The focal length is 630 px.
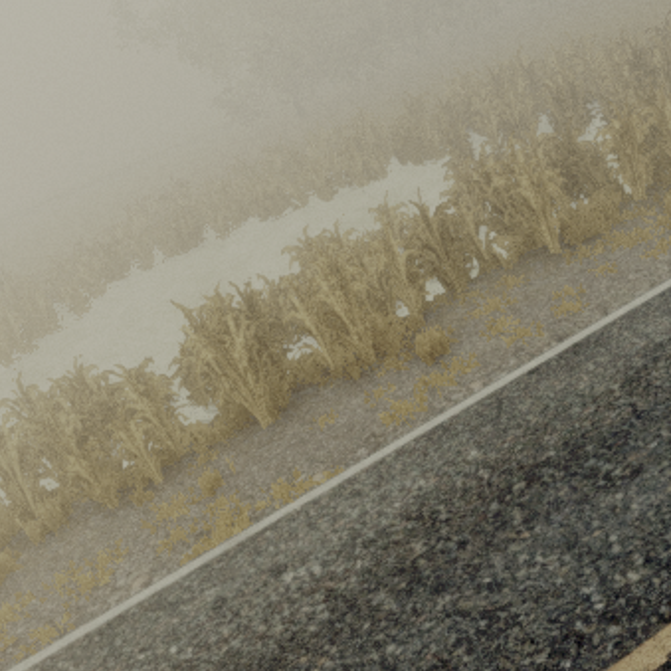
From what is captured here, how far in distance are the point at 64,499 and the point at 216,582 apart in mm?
3793

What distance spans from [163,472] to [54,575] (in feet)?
6.25

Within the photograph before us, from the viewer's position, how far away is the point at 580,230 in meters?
10.3

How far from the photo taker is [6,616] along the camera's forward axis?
805cm

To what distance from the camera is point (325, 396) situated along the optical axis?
9.61 m

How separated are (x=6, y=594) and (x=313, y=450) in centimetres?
428

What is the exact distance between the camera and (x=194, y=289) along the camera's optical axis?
64.7ft

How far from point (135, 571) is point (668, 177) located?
10739mm

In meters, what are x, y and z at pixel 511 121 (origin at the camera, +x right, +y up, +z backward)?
(5.13, 6.25, -17.68)

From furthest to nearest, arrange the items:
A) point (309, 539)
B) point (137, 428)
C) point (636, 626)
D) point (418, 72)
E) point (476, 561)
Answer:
1. point (418, 72)
2. point (137, 428)
3. point (309, 539)
4. point (476, 561)
5. point (636, 626)

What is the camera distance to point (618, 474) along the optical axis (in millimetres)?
5853

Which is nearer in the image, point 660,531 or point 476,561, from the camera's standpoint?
point 660,531

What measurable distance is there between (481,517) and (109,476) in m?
5.43

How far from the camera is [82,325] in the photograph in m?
20.5

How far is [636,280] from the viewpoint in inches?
352

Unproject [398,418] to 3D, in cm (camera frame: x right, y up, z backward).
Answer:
(82, -102, -822)

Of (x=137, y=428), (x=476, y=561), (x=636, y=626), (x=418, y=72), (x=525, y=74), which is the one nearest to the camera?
(x=636, y=626)

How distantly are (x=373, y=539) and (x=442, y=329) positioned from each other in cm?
426

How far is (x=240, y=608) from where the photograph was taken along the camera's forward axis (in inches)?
254

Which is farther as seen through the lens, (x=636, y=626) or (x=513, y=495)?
(x=513, y=495)
